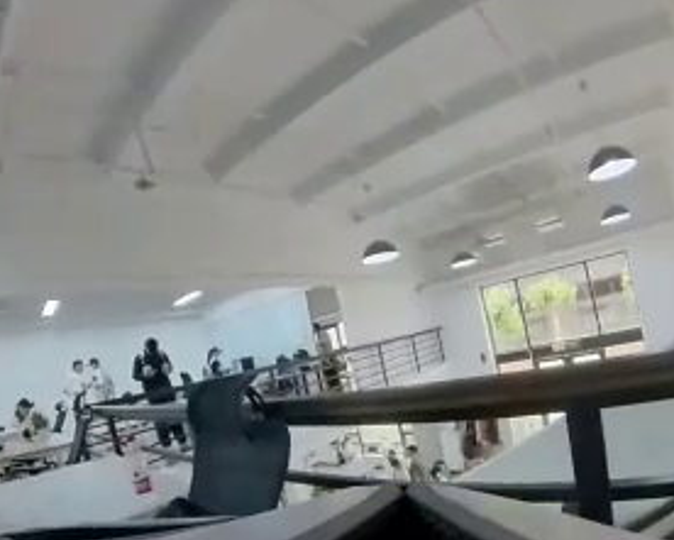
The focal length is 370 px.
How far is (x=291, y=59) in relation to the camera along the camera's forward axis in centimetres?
307.2

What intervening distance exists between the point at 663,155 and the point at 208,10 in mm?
5505

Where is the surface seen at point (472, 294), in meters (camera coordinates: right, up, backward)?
(2.088, -0.370, -5.426)

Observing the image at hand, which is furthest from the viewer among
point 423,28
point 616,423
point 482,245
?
point 482,245

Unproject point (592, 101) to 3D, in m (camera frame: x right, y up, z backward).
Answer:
(2.902, 2.061, -3.498)

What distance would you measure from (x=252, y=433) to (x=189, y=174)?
405.8 centimetres

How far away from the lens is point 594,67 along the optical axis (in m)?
2.999

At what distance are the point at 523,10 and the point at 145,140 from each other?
3795 mm

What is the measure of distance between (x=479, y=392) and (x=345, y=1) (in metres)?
3.018

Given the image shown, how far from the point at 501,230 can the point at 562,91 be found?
2462 mm

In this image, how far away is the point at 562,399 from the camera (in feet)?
1.641

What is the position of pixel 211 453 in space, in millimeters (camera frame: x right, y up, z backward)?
(-360, -495, -949)

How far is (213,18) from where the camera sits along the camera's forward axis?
8.121 ft

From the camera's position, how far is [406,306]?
558.9 cm

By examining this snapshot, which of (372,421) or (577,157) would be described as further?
(577,157)

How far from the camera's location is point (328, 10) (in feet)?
8.569

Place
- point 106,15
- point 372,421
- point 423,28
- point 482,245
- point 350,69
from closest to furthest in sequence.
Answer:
point 372,421, point 106,15, point 423,28, point 350,69, point 482,245

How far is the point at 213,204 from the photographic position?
4758 mm

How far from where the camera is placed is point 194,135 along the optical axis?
380.6 centimetres

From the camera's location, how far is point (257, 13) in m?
2.532

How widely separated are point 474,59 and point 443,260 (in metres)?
3.178

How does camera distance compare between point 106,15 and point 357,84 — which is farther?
point 357,84
